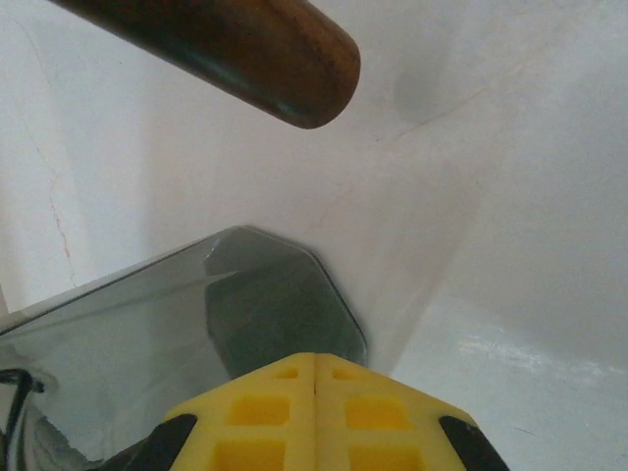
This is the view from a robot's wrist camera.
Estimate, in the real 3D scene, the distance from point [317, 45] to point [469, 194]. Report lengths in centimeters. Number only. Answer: 5.6
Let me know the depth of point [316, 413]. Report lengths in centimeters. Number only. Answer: 6.4
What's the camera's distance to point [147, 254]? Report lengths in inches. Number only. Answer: 8.1
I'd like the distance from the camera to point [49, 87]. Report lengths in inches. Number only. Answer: 9.1
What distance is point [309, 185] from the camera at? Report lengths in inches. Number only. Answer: 5.1
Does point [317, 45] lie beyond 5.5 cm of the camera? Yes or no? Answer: yes
